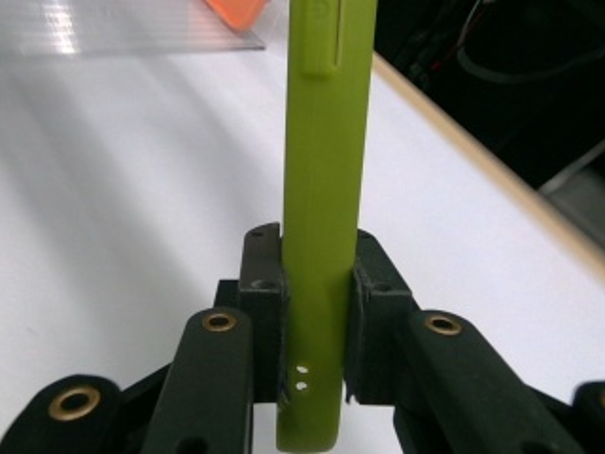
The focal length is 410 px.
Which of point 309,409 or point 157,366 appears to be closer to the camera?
point 309,409

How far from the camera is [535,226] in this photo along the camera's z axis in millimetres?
358

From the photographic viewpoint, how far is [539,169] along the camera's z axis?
151.9cm

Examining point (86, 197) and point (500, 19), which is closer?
point (86, 197)

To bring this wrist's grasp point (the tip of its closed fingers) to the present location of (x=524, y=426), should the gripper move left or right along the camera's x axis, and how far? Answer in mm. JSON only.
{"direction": "right", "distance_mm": 27}

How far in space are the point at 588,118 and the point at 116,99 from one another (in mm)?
1539

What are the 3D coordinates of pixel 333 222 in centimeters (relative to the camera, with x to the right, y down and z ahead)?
(0.6, -0.1, 8.3)

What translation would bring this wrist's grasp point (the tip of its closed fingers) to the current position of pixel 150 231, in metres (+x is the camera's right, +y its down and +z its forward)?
(-0.072, -0.006, 0.079)

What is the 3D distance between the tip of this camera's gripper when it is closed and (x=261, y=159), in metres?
0.157

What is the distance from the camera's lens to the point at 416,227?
28.5cm

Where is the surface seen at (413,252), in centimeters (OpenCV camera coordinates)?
(6.9, 1.6, 26.7)

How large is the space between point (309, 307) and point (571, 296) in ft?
0.981

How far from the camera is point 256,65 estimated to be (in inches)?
12.90

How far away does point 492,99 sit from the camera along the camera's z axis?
1490mm

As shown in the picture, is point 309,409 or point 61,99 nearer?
point 309,409

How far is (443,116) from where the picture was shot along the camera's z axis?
18.96 inches

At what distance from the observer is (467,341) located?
0.068 metres

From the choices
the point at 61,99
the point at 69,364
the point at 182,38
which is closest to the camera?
the point at 69,364

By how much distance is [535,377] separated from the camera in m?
0.245

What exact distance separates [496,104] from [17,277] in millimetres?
1606

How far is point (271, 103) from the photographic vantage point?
303mm

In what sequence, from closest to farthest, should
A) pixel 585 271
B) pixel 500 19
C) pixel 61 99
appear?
1. pixel 61 99
2. pixel 585 271
3. pixel 500 19

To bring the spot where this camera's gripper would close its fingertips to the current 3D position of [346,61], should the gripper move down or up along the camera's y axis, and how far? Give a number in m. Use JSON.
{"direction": "up", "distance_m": 0.039}

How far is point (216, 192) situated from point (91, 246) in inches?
2.93

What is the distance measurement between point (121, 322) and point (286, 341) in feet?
0.335

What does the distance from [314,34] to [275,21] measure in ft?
1.043

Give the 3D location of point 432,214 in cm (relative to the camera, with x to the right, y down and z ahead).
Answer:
(9.1, -0.9, 30.2)
